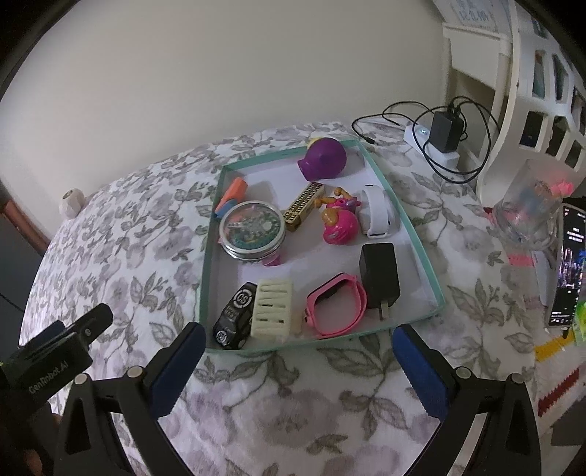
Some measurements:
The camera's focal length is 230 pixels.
The depth at the point at (413, 319) is 188 millimetres.
Measured from the camera, the point at (395, 286) is 176 millimetres away.
Comparing the point at (329, 182) with the point at (217, 404), the object at greater depth is the point at (329, 182).
The camera's distance to the point at (323, 404) comes out to 164 millimetres.
